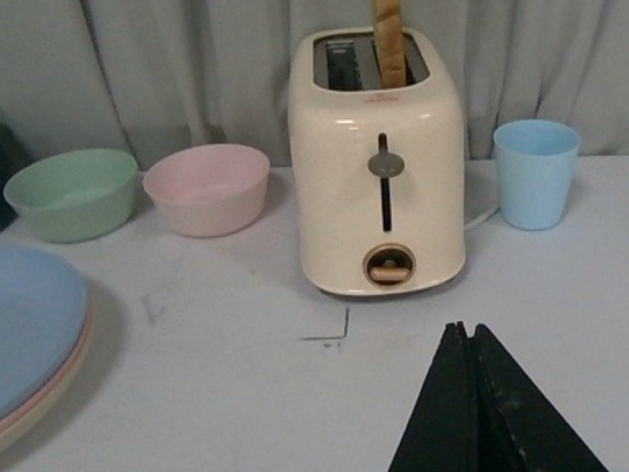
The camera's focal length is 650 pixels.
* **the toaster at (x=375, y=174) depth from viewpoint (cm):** 42.8
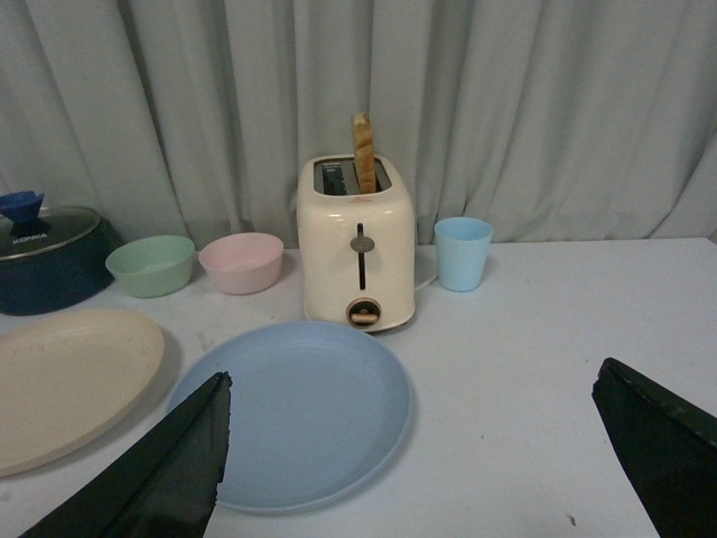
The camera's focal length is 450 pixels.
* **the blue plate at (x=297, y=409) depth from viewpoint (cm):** 43.0
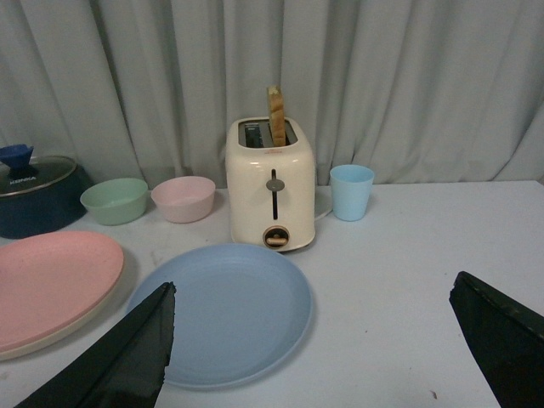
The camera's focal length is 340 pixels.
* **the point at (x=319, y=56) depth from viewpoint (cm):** 56.0
